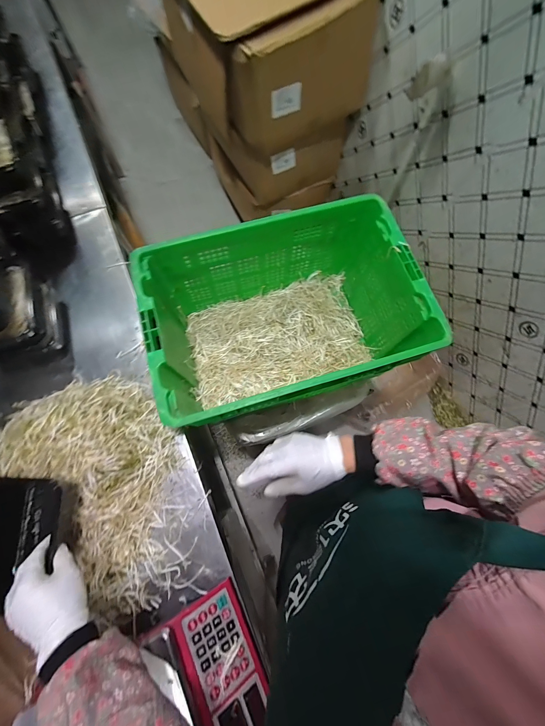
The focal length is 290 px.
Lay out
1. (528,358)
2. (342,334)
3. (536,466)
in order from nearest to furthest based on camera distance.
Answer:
(536,466) → (342,334) → (528,358)

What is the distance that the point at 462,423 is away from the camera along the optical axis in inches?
53.88

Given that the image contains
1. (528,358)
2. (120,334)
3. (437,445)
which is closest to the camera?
(437,445)

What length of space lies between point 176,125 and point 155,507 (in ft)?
7.759

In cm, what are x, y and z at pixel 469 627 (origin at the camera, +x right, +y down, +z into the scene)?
(13.2, 17.7, 19.1)

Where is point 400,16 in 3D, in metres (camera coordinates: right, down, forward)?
(0.377, -1.019, 0.839)

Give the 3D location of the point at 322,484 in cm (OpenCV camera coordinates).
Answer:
(6.9, 16.7, 39.1)

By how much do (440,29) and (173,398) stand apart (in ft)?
3.868

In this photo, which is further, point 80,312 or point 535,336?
point 535,336

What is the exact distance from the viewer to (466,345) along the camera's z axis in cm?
118.4

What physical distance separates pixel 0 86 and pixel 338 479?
1.138 metres

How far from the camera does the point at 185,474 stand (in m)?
0.566

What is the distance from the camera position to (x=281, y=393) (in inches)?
20.85

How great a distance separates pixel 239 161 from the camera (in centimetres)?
122.3

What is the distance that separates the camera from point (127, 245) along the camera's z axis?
882 mm

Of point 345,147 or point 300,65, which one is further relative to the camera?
point 345,147

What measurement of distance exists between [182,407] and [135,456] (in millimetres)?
132

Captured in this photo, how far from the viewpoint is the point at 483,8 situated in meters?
0.672

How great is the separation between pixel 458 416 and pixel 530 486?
1.294 metres

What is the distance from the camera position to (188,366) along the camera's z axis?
714 mm

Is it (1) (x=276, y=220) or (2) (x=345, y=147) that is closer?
(1) (x=276, y=220)

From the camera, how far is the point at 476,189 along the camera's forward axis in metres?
0.875

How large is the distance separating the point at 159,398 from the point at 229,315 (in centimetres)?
40.4
